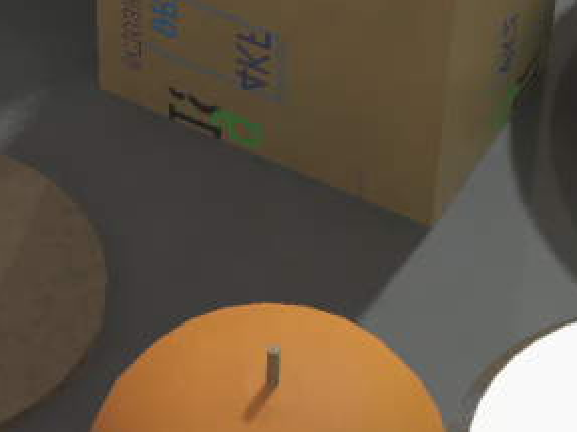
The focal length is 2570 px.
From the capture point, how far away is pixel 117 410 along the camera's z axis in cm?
49.4

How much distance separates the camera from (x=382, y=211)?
1.987ft

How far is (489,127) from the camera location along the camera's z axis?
2.015 ft

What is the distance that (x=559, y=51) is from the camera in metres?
0.64

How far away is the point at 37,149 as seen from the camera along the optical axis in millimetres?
616
